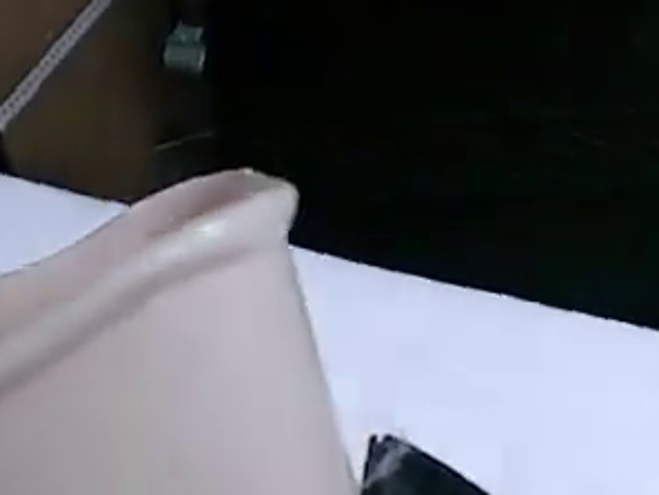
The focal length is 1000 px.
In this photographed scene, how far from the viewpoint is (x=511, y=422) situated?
358mm

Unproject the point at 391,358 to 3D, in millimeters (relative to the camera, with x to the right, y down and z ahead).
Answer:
(24, 42, 378)

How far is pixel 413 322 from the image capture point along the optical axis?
39.2 centimetres

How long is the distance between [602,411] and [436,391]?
0.204 ft

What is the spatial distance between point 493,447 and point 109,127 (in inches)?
42.06

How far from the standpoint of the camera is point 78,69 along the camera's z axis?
1.25 m

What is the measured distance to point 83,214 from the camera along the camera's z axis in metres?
0.43

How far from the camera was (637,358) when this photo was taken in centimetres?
38.3

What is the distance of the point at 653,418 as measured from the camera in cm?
36.1

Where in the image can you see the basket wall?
(96, 413)

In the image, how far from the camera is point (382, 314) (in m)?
0.40

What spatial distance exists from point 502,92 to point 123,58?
81.7 cm

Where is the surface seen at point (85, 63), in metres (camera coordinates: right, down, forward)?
(-0.299, -0.225, 1.266)

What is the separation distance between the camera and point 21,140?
115.8 cm

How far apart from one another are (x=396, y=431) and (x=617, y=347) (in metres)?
0.10
